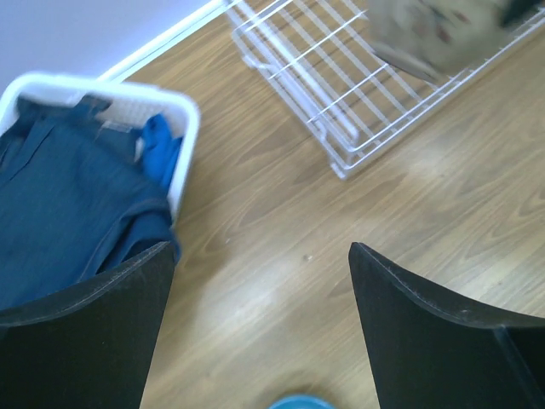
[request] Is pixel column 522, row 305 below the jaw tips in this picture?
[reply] yes
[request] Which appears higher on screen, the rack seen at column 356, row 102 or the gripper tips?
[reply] the rack seen at column 356, row 102
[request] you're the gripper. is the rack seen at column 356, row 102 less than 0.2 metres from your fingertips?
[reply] no
